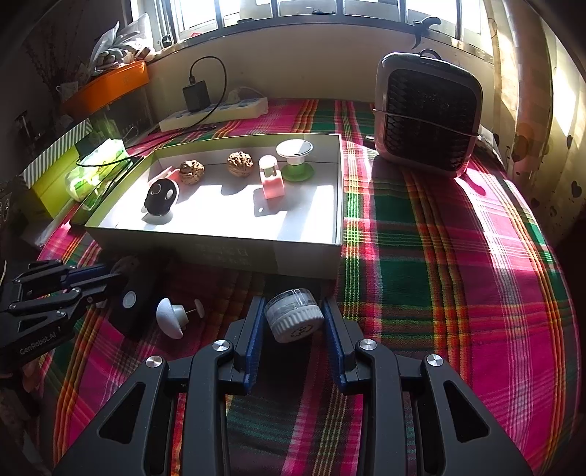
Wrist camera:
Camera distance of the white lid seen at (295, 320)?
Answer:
Looks like 9.9 centimetres.
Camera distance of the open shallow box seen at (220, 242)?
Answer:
Looks like 13.1 centimetres.
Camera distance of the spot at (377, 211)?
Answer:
Looks like 18.3 centimetres.
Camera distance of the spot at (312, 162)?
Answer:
Looks like 23.3 centimetres.
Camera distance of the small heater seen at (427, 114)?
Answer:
Looks like 16.3 centimetres.
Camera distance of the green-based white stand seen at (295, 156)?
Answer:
Looks like 18.8 centimetres.
